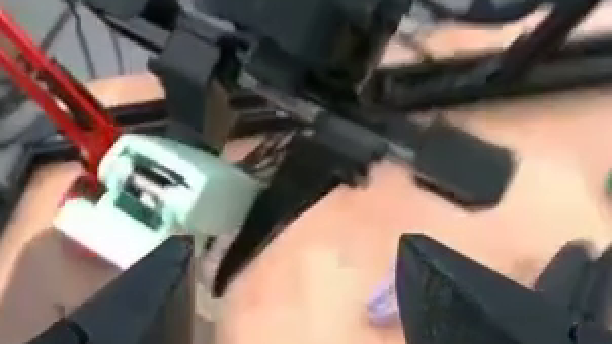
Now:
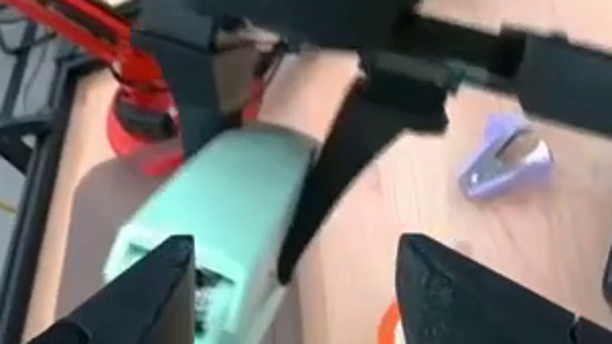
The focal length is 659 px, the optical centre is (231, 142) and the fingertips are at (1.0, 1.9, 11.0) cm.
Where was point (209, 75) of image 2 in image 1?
[201, 109]
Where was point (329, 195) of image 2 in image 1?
[265, 229]
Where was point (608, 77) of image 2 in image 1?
[486, 156]
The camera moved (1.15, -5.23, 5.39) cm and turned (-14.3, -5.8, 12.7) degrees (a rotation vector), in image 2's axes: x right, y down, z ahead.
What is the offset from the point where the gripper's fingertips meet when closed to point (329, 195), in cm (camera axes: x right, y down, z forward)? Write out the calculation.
Match in image 1: (265, 229)
Lens distortion: small
With the camera's turn undone = (265, 229) rotated by (14.3, 5.8, -12.7) degrees = (332, 48)
Parallax in y = 48 − 195 = -147 px
Pixels from centre = 48 − 142 = -94 px
Depth = (focal length × move down − pixels from centre × move ahead) ÷ parallax = (659 × (-5.23) − (-94) × 5.39) ÷ (-147) = (-3446.57 − (-506.66)) ÷ (-147) = -2939.91 ÷ (-147) = 20.0 cm
Right of the camera = (x − centre x) × depth ÷ focal length = (329 − 231) × 20.0 ÷ 659 = 3.0 cm
Down from the camera = (y − centre y) × depth ÷ focal length = (195 − 142) × 20.0 ÷ 659 = 1.6 cm
Offset = (right, down, depth) − fingertips = (3.0, 1.6, 20.0) − (1.0, 1.9, 11.0) = (2.0, -0.3, 9.0) cm
Would the fingertips close on that exact spot? no
